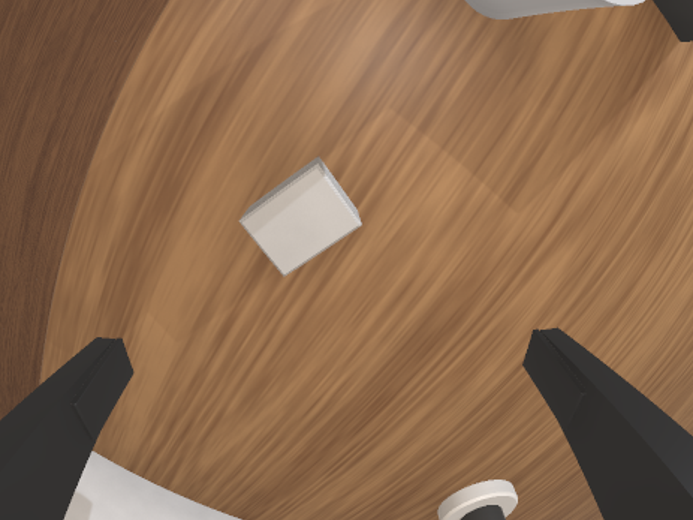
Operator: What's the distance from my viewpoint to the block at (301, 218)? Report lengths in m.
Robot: 0.180m
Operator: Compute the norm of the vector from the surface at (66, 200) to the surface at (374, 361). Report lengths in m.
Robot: 1.216m
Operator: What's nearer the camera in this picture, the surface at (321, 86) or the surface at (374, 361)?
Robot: the surface at (321, 86)
